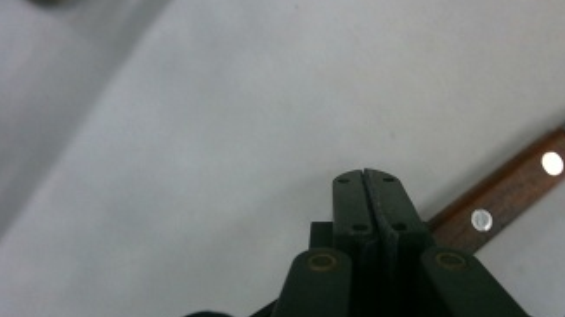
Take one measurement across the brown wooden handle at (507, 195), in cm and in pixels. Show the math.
Real size ≈ 1.4 cm
Opposite edges: (492, 175), (521, 214)
Size in pixels = √((521 - 492)² + (214 - 175)²) = 49 px
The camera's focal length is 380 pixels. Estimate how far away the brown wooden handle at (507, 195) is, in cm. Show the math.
Distance from the camera = focal length · real size / size in pixels = 380 · 1.4 / 49 = 10.9 cm
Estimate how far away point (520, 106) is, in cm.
11.7
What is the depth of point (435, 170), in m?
0.11
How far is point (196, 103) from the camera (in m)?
0.11
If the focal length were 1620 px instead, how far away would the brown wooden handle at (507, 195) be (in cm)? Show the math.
Distance from the camera = focal length · real size / size in pixels = 1620 · 1.4 / 49 = 46.3 cm
